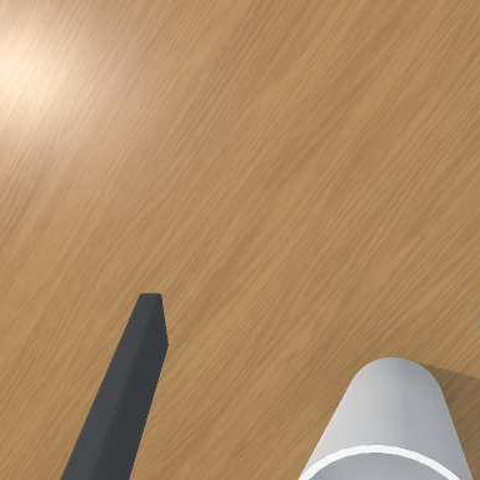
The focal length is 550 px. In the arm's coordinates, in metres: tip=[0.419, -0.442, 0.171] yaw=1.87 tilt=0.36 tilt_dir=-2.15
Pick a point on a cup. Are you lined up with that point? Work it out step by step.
Cup: at (390, 424)
Going straight down, the gripper lands at: (378, 213)
Offset right in the image ≈ 0.012 m
Offset up in the image ≈ -0.074 m
Image right, in the arm's axes = (cos(yaw), sin(yaw)) = (cos(1.87), sin(1.87)) = (-0.295, 0.956)
Image up, in the arm's axes = (-sin(yaw), cos(yaw)) = (-0.956, -0.295)
Move = offset right × image right + offset up × image up = 0.012 × (-0.295, 0.956) + (-0.074) × (-0.956, -0.295) = (0.067, 0.033) m
Target = tip + move = (0.419, -0.442) + (0.067, 0.033) = (0.486, -0.409) m
Length of the move = √(0.067² + 0.033²) = 0.075 m
Lined up (within 0.02 m)? 0.075 ≥ 0.02, so no
